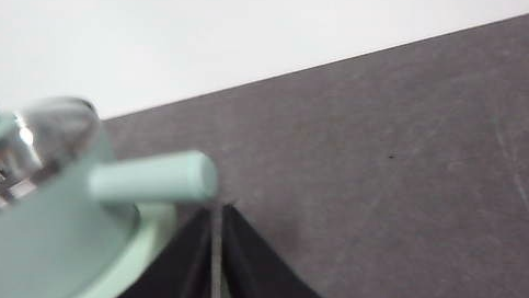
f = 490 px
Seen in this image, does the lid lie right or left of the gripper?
Left
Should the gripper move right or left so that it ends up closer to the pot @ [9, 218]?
Left
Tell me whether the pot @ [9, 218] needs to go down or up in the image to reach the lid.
Up
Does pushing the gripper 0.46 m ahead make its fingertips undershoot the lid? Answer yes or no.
No
